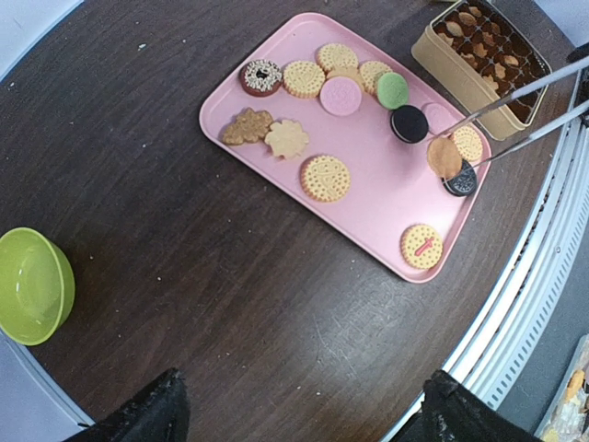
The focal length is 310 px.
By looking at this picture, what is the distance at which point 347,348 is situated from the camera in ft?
0.987

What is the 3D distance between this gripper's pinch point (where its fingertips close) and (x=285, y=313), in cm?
20.6

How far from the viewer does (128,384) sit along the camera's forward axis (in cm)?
26.3

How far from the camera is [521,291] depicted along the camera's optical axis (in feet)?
1.130

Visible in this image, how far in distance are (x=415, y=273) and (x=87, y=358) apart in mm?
367

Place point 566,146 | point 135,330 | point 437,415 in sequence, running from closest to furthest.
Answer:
point 437,415 < point 135,330 < point 566,146

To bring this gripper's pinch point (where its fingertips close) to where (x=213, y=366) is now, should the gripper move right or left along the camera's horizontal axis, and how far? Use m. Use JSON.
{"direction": "left", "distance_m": 0.090}

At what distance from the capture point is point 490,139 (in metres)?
0.359

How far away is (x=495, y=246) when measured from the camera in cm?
34.2

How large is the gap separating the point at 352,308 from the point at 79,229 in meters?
0.301

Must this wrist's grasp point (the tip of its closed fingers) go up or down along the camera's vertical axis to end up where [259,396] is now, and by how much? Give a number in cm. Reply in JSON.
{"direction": "down", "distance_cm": 11.5}

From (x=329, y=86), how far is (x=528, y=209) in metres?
0.321

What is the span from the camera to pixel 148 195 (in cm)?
28.9

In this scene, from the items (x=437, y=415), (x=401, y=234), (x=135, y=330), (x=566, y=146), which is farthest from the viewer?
(x=566, y=146)

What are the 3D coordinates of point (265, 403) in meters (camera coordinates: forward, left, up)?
(0.282, 0.038, -0.176)

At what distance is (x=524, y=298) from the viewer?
0.340 meters

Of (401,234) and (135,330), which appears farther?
(401,234)

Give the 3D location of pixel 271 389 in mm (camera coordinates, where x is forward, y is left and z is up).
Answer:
(285, 32, -160)

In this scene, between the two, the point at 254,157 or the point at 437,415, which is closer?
the point at 437,415

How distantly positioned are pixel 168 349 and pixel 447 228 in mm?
327

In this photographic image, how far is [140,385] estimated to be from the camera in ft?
0.869

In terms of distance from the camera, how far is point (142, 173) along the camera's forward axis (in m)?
0.290

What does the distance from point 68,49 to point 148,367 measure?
0.420 meters

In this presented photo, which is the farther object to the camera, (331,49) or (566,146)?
(566,146)

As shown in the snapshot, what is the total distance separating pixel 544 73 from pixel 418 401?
51.3 cm

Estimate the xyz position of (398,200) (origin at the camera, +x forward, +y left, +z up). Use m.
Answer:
(0.323, -0.103, 0.033)

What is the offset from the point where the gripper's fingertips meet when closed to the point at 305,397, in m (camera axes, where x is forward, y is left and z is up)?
(0.196, -0.002, -0.118)
